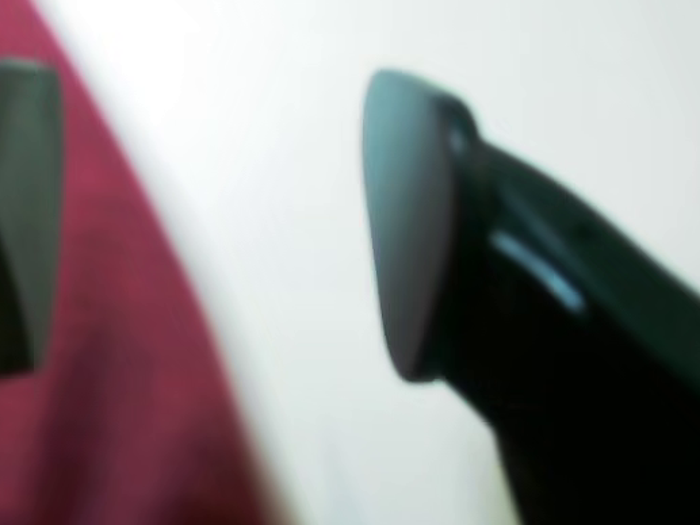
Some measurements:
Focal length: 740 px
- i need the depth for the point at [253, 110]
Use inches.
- about 7.7 inches
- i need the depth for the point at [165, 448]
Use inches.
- about 6.8 inches
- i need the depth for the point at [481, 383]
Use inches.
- about 3.6 inches
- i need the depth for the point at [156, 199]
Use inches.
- about 7.3 inches
